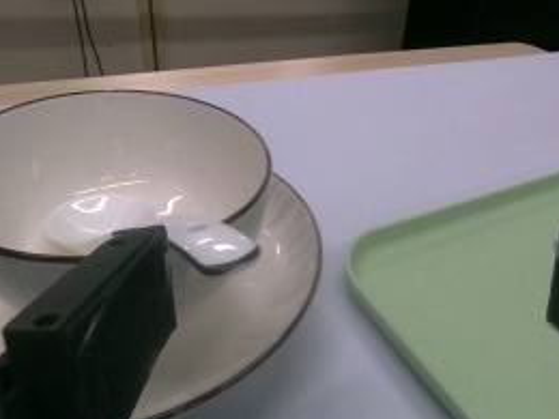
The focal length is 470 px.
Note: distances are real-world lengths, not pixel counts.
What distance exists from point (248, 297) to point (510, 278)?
140 millimetres

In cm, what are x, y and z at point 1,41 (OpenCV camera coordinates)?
(-69.4, -42.0, 122.9)

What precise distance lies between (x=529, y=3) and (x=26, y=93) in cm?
140.4

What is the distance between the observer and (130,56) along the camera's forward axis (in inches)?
55.34

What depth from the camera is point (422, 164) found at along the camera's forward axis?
33.5 cm

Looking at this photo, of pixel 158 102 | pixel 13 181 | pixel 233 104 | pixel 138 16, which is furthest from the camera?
pixel 138 16

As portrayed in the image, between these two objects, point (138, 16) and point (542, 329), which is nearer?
point (542, 329)

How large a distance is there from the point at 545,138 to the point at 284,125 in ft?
0.740

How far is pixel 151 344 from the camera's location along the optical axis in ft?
0.278

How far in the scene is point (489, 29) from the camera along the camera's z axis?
1.457 meters

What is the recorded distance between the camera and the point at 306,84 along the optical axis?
437 mm

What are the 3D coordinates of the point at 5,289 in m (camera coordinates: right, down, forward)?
(-0.084, 0.025, 0.150)

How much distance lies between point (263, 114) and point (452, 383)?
25.6cm

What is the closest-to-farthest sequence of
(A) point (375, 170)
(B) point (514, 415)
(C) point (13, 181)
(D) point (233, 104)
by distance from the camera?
(B) point (514, 415), (C) point (13, 181), (A) point (375, 170), (D) point (233, 104)

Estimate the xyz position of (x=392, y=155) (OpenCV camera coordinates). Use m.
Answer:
(0.084, -0.040, 0.341)

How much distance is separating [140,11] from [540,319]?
1.391 m

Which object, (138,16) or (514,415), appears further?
(138,16)

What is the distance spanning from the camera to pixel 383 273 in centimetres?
23.6

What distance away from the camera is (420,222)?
26.3 cm

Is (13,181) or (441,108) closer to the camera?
(13,181)

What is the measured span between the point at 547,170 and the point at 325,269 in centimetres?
21.5

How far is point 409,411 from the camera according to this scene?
17.8 centimetres

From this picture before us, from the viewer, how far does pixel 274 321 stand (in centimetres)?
18.4
